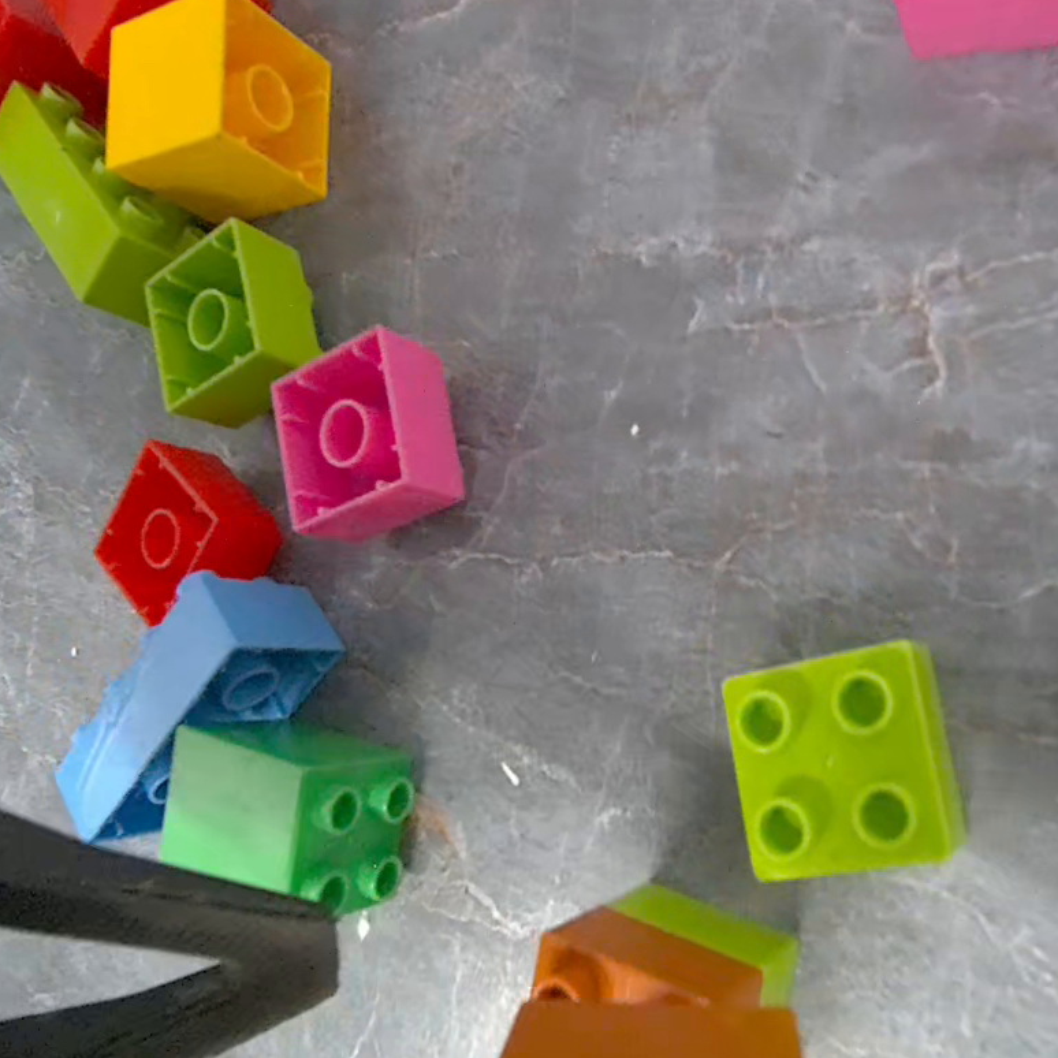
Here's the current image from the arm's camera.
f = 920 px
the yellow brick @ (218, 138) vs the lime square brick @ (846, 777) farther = yellow brick
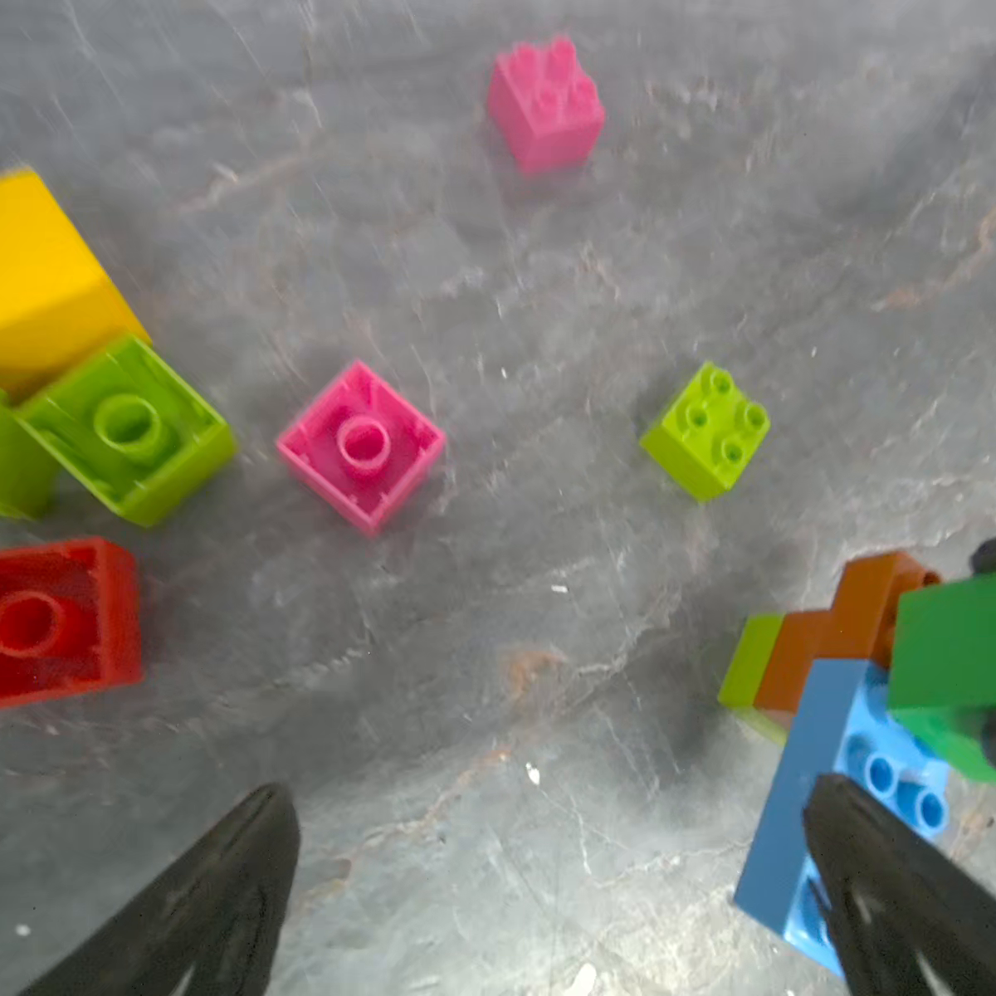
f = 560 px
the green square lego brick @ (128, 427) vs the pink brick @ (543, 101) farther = pink brick
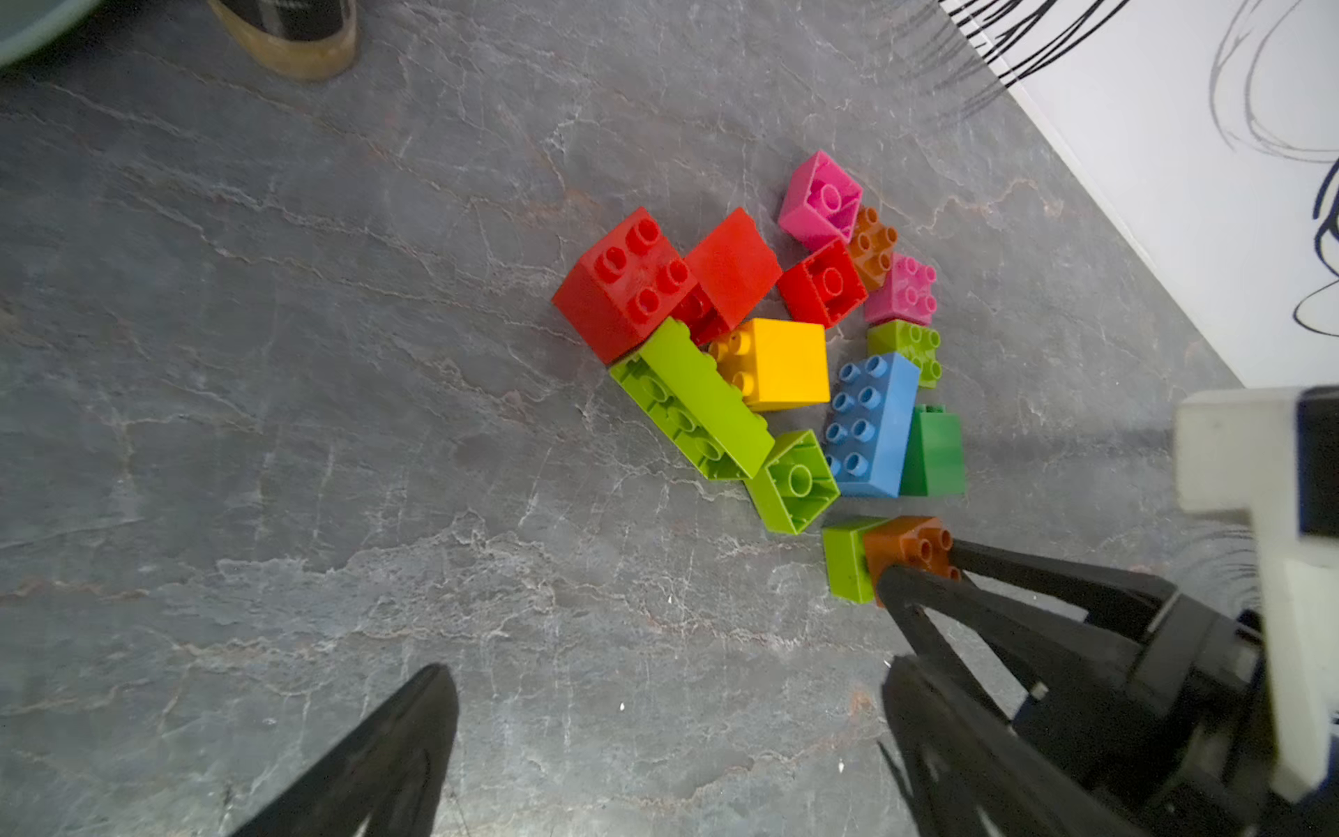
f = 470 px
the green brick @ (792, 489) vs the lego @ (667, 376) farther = green brick
